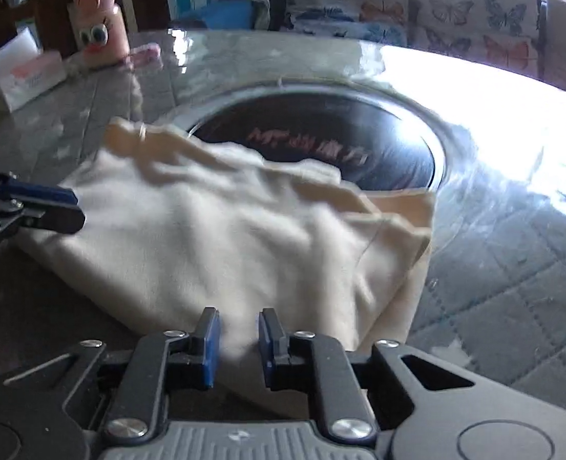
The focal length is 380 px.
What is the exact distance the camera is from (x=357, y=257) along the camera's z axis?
205mm

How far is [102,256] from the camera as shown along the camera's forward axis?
0.209m

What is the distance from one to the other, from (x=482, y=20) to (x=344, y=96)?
1460 millimetres

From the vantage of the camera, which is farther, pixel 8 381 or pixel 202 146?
pixel 202 146

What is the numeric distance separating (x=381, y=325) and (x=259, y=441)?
14.8cm

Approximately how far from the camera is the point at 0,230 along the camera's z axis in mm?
157

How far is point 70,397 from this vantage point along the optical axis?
0.191 feet

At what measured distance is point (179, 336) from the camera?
95 mm

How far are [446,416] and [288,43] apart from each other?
24.57 inches

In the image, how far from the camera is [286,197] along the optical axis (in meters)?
0.256

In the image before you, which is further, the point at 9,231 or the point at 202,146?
the point at 202,146

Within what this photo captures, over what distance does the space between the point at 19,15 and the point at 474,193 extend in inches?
120.09

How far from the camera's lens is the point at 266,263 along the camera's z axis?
0.681ft

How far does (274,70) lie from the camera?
481 millimetres

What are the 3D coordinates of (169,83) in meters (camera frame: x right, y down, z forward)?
(-0.149, -0.199, 0.471)

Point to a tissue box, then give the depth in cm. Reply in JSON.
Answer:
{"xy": [25, 78], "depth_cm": 46.6}

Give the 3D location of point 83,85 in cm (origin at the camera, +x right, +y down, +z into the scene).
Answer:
(-30.9, -23.0, 50.9)

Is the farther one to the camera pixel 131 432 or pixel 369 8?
pixel 369 8
